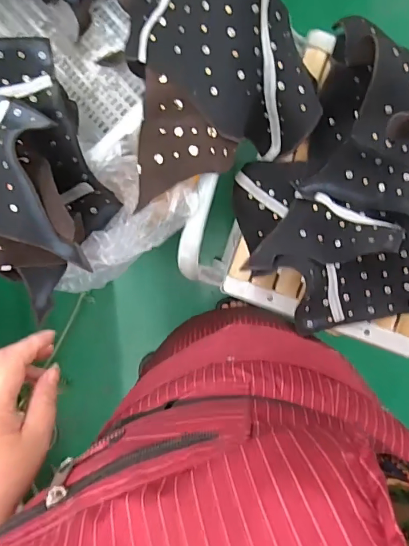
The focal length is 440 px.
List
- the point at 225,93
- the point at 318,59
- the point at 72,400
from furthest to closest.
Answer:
the point at 72,400 > the point at 318,59 > the point at 225,93

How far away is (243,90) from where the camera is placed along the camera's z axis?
499mm

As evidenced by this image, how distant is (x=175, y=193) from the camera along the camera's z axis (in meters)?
0.519

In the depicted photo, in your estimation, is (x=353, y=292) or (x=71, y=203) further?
(x=353, y=292)

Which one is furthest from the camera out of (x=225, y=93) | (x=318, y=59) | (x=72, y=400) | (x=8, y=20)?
(x=72, y=400)

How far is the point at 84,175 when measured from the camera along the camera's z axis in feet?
1.705

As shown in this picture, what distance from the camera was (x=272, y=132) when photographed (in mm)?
578

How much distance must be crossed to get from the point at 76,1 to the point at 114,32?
0.061 m

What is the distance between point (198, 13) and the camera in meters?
0.483

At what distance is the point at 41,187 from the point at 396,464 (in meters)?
0.388

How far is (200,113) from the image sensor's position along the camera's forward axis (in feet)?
1.673

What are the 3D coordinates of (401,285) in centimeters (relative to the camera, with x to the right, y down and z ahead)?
(26.7, 1.6, 59.1)

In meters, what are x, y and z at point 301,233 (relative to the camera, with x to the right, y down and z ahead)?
(0.127, -0.052, 0.571)

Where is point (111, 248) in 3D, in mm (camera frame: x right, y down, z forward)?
(-114, -31, 547)

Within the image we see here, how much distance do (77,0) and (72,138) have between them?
23.0 cm

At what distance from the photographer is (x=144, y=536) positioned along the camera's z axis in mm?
186

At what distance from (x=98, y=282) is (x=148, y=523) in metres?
0.408

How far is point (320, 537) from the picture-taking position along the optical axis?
0.155m

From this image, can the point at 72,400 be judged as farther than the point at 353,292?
Yes

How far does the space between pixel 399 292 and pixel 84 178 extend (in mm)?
433

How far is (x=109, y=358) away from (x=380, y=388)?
2.287 ft

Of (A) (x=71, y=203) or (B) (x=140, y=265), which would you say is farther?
(B) (x=140, y=265)

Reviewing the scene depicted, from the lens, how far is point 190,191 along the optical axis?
52.1 cm
